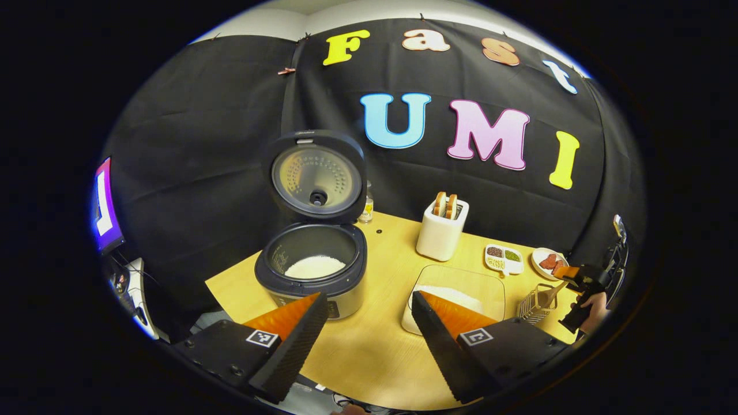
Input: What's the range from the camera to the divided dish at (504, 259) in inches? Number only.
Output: 19.9
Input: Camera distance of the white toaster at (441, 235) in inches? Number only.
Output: 19.9
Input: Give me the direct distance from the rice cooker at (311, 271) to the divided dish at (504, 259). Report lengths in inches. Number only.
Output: 24.6
